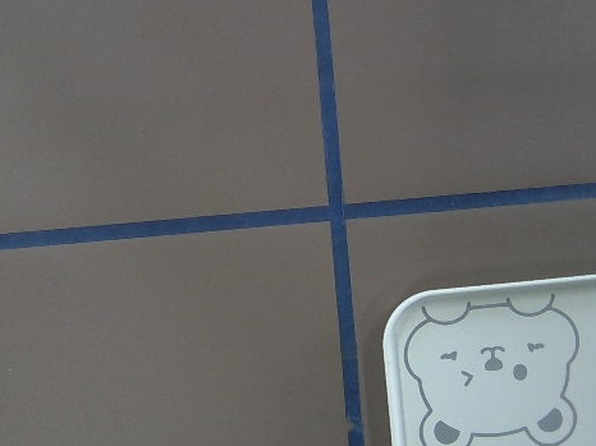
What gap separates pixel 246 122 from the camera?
374 millimetres

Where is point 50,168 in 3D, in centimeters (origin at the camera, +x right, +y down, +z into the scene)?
(-15.4, -3.4, 36.7)

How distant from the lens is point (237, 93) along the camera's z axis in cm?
37.3

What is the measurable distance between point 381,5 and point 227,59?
0.104 metres

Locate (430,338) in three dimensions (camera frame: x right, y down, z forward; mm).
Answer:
(84, 73, 381)

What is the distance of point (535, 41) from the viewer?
385mm

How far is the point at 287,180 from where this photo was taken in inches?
14.81

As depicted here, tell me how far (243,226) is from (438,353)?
5.81 inches

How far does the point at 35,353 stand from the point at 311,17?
273 millimetres

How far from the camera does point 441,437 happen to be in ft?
1.253

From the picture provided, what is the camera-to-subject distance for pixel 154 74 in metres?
0.370

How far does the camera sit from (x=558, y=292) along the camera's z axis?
15.20 inches

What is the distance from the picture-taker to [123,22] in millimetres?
368

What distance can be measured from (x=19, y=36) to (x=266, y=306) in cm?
22.8

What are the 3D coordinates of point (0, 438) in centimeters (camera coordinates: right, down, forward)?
(-18.6, 13.5, 36.7)

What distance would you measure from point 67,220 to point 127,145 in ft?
0.198

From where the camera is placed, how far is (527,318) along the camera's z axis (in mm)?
385

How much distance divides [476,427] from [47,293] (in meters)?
0.284
